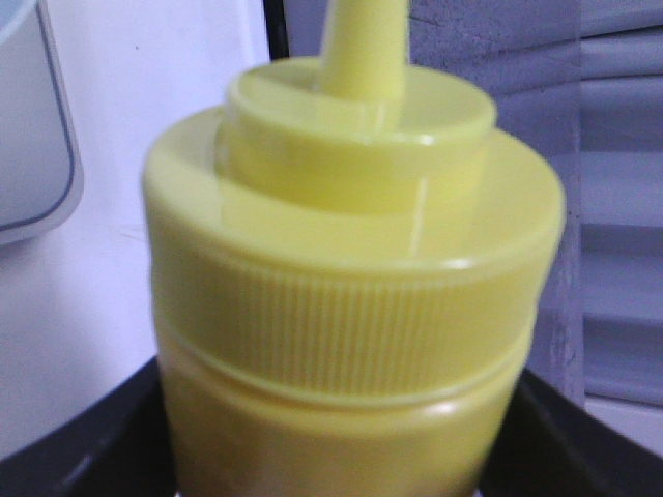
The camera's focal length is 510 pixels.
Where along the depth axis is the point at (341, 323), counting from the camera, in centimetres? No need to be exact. Looks like 6 centimetres.
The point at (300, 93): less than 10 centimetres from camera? yes
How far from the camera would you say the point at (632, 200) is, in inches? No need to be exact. Looks like 32 inches.
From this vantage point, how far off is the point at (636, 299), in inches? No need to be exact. Maybe 33 inches.
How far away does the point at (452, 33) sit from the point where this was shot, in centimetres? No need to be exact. Approximately 32 centimetres.
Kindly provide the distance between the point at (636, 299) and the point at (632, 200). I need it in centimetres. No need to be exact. I get 17 centimetres.
